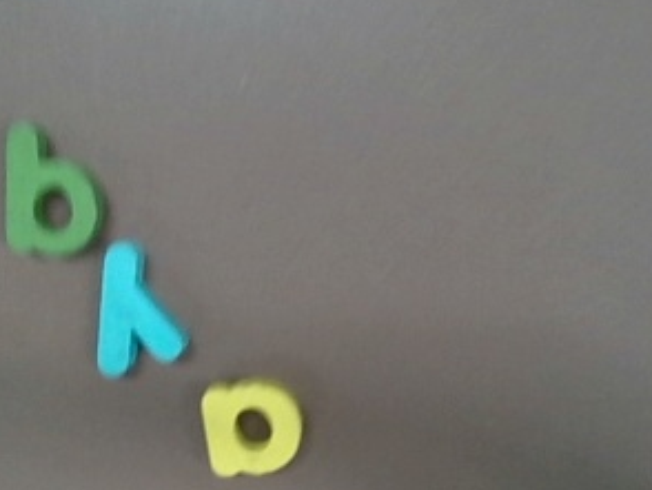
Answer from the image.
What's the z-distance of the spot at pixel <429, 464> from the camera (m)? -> ~0.229 m
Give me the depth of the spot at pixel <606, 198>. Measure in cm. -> ~21.9 cm
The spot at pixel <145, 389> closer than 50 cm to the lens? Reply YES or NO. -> YES
